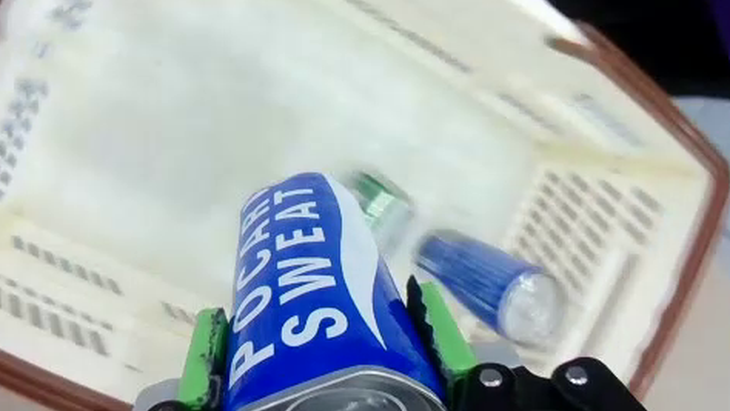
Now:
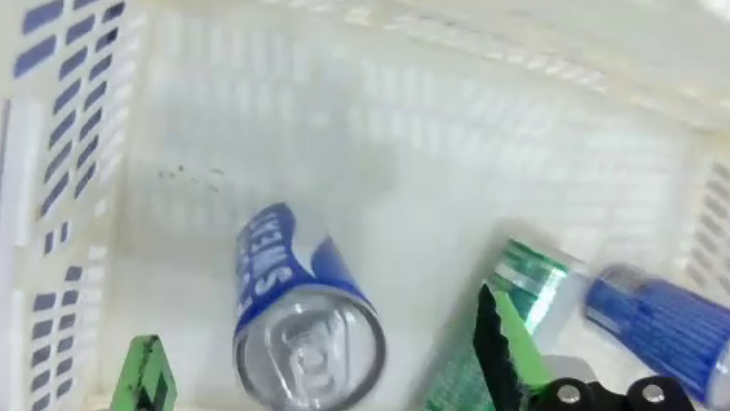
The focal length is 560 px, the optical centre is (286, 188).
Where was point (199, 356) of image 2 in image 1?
[101, 205]
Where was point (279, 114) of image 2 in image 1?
[213, 36]
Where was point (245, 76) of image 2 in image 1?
[197, 2]
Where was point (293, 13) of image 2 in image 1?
out of view
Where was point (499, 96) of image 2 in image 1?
[379, 68]
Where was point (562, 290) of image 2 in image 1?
[393, 216]
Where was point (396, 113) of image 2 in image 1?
[298, 58]
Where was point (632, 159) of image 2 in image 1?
[478, 149]
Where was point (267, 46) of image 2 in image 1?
out of view
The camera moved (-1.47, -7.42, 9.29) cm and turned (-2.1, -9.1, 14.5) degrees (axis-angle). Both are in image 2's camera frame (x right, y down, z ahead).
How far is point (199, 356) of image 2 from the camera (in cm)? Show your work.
Match in image 1: (101, 205)
Lens distortion: small
Without the rotation = (101, 205) rotated by (2.1, 9.1, -14.5) degrees = (202, 217)
Shift in y = 217 − 356 = -139 px
Pixels from centre = 217 − 188 = 29 px
Depth = (focal length × move down − pixels from centre × move ahead) ÷ shift = (560 × (-7.42) − 29 × 9.29) ÷ (-139) = (-4155.2 − 269.41) ÷ (-139) = -4424.61 ÷ (-139) = 31.8 cm
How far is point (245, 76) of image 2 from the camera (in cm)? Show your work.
Match in image 1: (197, 2)
Lens distortion: too large to triangulate
Estimated depth ≈ 29.0 cm
